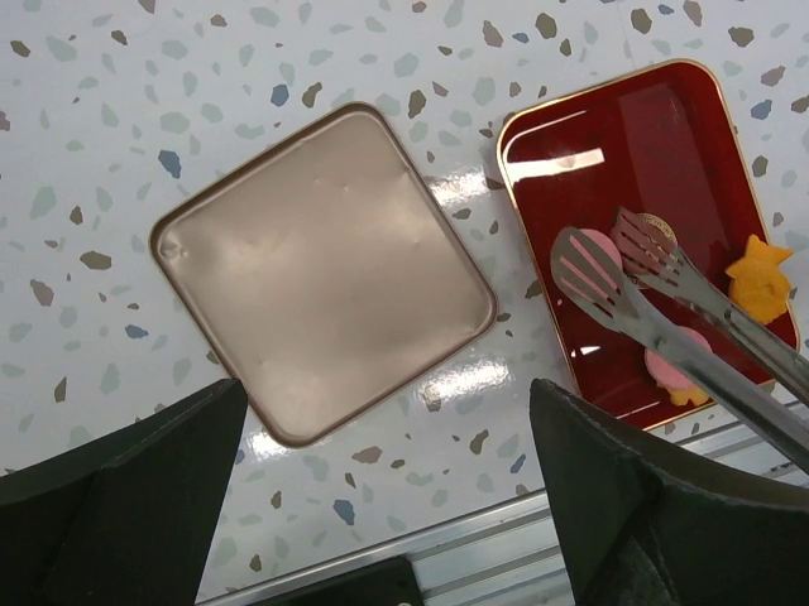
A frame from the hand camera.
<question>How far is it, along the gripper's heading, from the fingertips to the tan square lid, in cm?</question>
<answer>16.6 cm</answer>
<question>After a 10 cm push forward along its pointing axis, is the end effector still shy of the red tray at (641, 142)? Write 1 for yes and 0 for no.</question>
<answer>1</answer>
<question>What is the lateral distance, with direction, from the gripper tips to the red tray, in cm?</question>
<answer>17.6 cm to the right</answer>
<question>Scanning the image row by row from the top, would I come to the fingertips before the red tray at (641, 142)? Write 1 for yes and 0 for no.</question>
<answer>0</answer>
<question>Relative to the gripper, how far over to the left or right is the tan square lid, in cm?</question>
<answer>5.2 cm to the left</answer>
